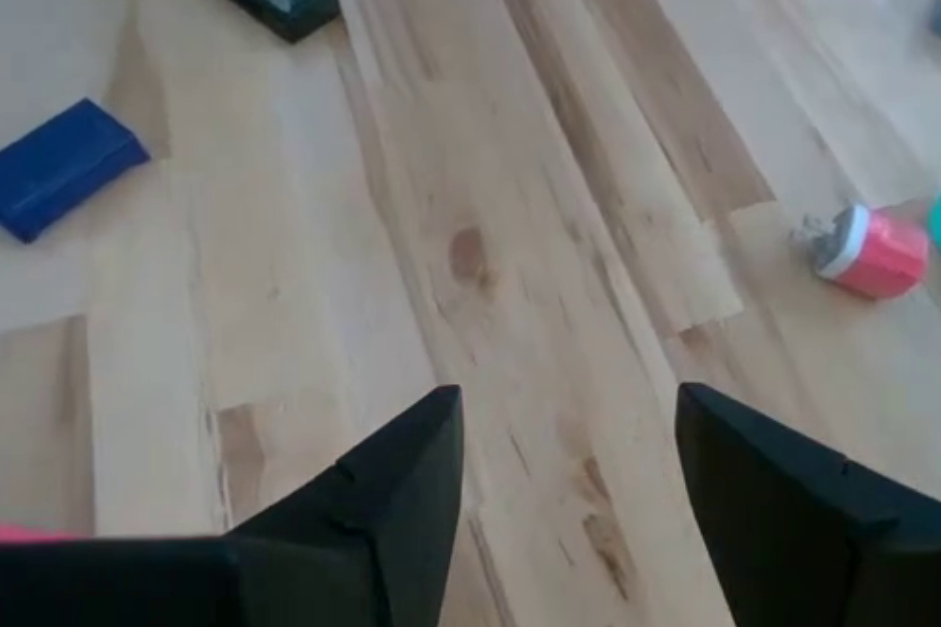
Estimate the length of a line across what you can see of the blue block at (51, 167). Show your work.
True span ~ 3.6 cm
Edges: (28, 134), (77, 204)
Span in pixels = sqrt((77 - 28)**2 + (204 - 134)**2) = 85 px
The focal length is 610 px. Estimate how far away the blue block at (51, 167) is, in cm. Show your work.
Distance = focal length * true span / span in pixels = 610 * 3.6 / 85 = 25.8 cm
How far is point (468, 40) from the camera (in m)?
0.329
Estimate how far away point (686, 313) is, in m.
0.267
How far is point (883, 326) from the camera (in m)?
0.272
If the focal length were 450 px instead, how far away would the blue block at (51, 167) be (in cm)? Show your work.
Distance = focal length * true span / span in pixels = 450 * 3.6 / 85 = 19.1 cm
